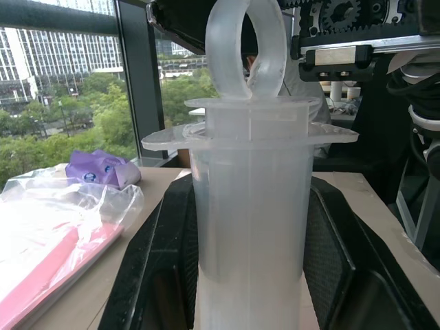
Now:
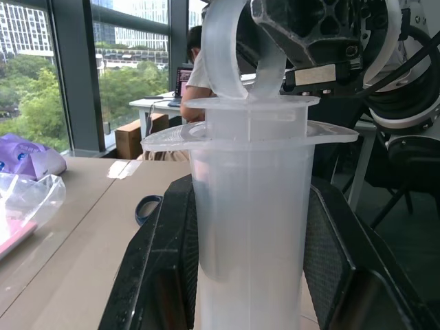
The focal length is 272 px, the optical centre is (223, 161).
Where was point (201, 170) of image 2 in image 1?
moved
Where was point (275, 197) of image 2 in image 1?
moved
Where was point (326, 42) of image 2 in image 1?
moved
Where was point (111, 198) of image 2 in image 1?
hidden
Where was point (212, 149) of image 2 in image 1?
moved
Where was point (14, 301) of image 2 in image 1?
hidden
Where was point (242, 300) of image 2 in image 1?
moved
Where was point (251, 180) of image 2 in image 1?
moved
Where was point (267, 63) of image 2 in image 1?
moved
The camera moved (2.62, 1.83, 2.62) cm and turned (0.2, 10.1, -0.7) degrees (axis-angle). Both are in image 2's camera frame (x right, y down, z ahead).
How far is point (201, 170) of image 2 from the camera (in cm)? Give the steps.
Match in image 1: it moved, so can't triangulate
Estimated depth: about 7.7 cm
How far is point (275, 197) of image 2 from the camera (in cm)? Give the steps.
Match in image 1: it moved, so can't triangulate
Estimated depth: about 7.2 cm
